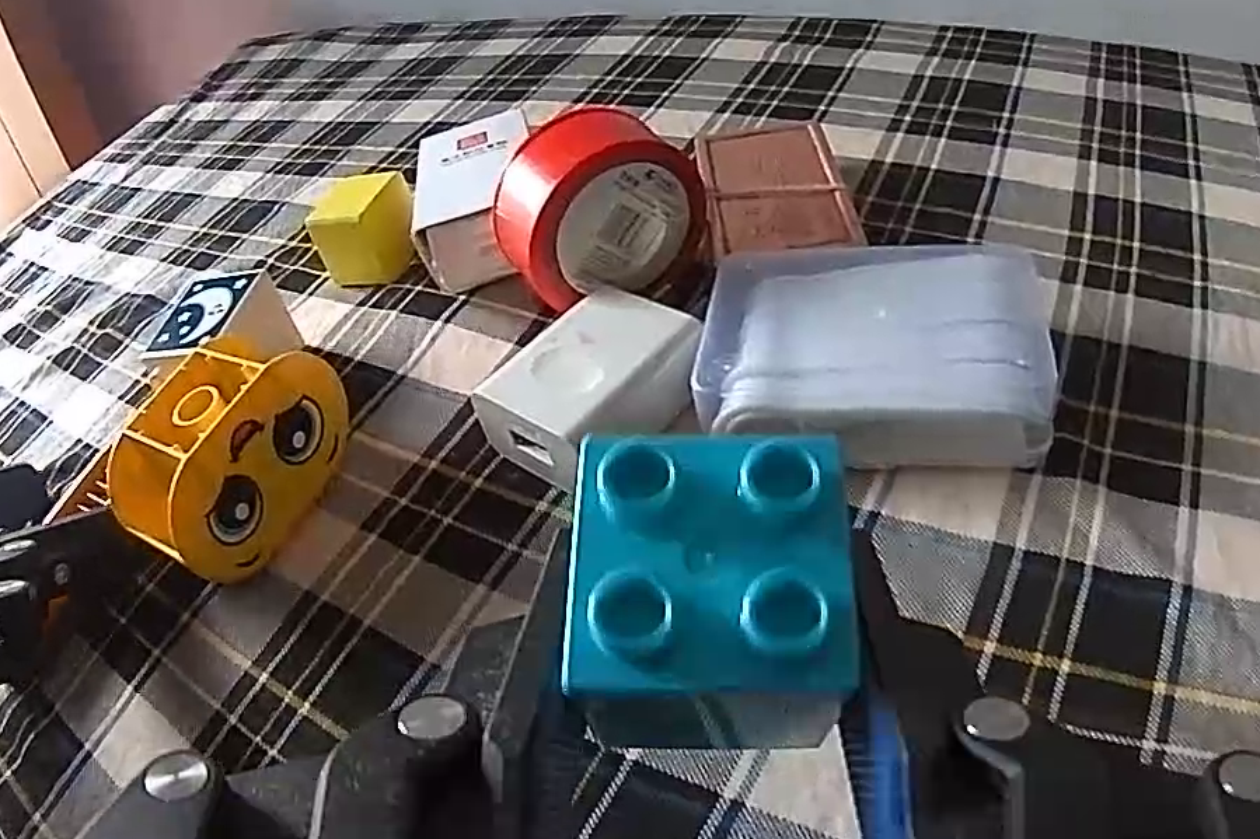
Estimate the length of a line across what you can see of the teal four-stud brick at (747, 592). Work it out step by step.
Actual size ≈ 3.3 cm
Edges: (566, 592), (855, 592)
Size in pixels = 855 - 566 = 289 px
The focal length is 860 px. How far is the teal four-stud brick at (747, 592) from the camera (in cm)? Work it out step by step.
Distance from the camera = focal length · actual size / size in pixels = 860 · 3.3 / 289 = 9.8 cm
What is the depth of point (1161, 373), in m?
0.195
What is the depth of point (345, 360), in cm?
25.0
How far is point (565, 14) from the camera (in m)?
0.464
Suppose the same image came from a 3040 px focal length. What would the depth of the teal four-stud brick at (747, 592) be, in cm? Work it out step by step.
Distance from the camera = focal length · actual size / size in pixels = 3040 · 3.3 / 289 = 34.7 cm
